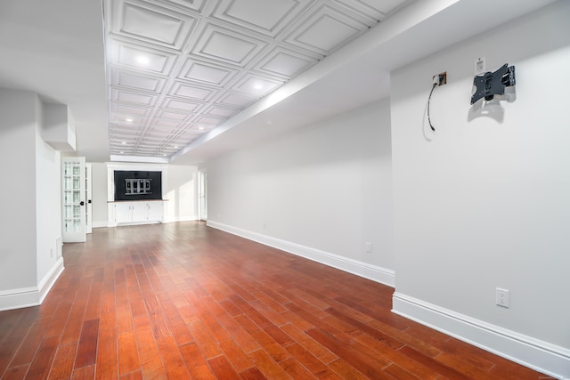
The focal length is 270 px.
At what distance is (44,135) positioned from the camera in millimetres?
3145

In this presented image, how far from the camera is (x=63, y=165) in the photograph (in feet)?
20.2

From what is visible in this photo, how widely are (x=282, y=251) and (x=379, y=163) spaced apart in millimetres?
2613

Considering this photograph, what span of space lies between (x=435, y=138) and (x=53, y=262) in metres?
4.80

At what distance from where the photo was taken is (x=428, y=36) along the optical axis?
2.02 m

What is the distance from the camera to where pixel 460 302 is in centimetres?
210

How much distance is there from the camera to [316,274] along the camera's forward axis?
370 centimetres

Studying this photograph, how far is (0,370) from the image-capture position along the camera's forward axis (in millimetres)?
1750

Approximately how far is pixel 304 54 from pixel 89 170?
7.68 metres

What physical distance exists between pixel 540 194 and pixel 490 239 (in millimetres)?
429

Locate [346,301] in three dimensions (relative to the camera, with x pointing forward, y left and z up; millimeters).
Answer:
(2797, -651, -1171)

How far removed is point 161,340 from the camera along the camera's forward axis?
2088 millimetres

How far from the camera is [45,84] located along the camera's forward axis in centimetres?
269

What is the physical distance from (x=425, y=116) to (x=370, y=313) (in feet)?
6.17

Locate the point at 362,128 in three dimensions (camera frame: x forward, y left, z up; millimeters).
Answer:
(3648, -1057, 843)

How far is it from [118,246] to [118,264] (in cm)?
177

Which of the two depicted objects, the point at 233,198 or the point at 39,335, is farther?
the point at 233,198

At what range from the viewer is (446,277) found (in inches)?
86.1

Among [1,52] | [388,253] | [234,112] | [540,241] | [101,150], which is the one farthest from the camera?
[101,150]

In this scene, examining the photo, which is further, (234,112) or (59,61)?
(234,112)

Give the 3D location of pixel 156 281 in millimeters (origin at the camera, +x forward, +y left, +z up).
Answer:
(3469, 1678, -1196)

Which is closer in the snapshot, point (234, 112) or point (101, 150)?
point (234, 112)

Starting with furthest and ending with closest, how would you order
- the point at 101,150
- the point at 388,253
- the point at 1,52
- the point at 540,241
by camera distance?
the point at 101,150 → the point at 388,253 → the point at 1,52 → the point at 540,241
